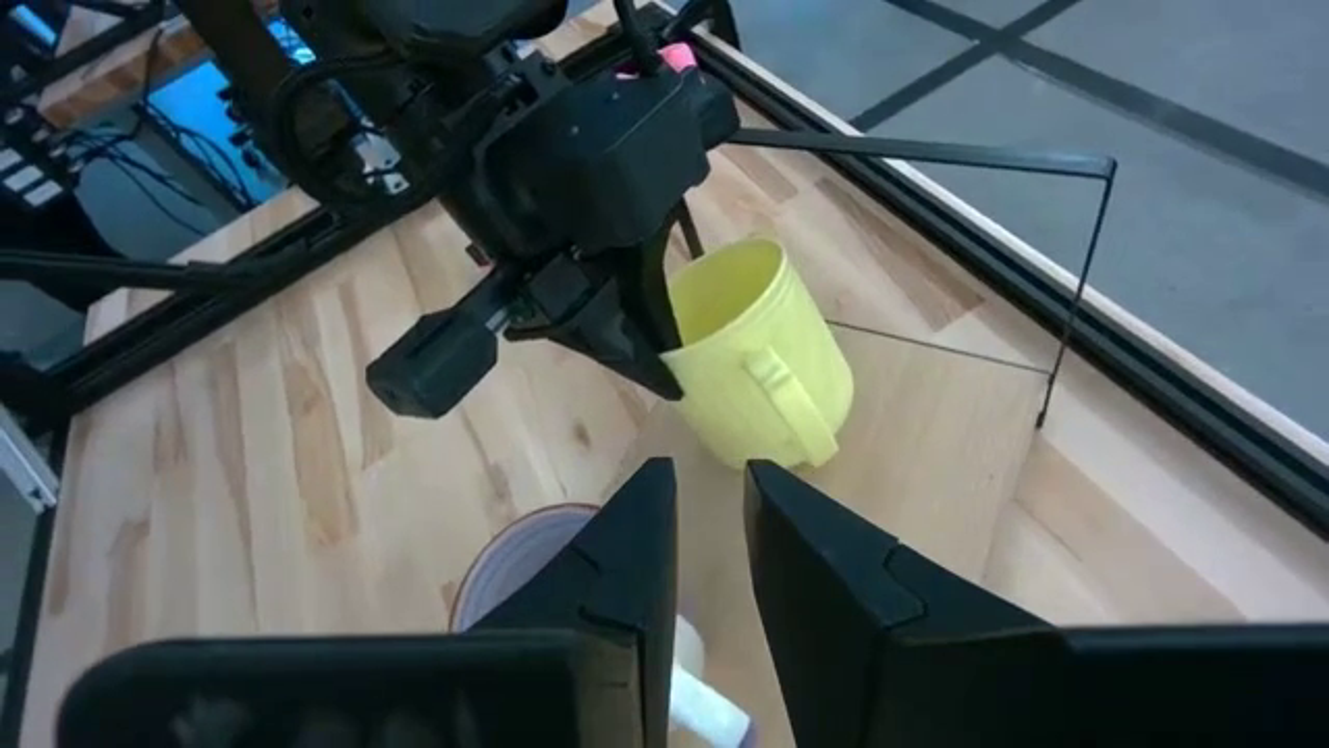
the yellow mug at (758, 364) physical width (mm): 77
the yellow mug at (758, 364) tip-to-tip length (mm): 113
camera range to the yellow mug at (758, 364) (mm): 284
